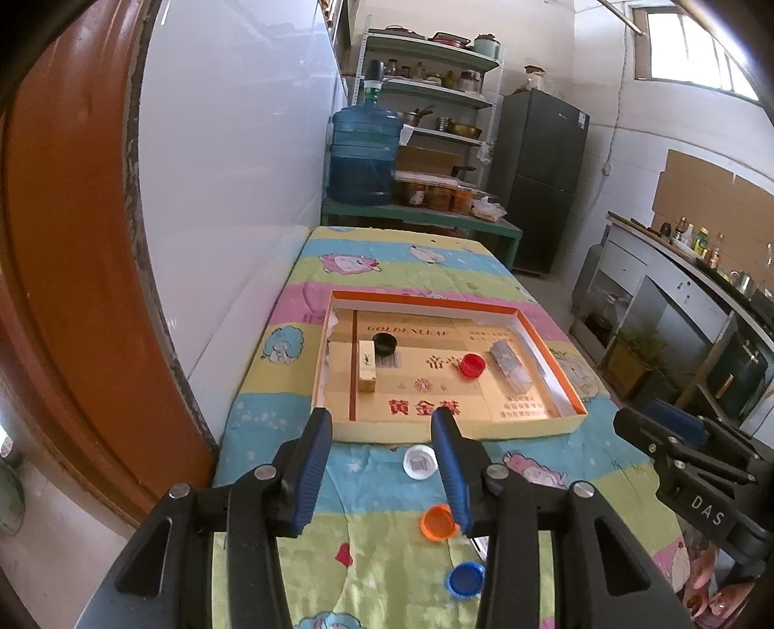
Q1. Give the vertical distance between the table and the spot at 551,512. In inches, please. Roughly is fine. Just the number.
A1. 6

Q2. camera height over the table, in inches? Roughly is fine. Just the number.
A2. 9

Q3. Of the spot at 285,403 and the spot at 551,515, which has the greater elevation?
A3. spot at 551,515

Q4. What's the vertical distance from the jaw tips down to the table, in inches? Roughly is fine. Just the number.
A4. 5

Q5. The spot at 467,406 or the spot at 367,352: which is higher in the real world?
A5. spot at 367,352

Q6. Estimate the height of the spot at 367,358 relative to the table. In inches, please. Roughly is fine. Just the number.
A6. 1

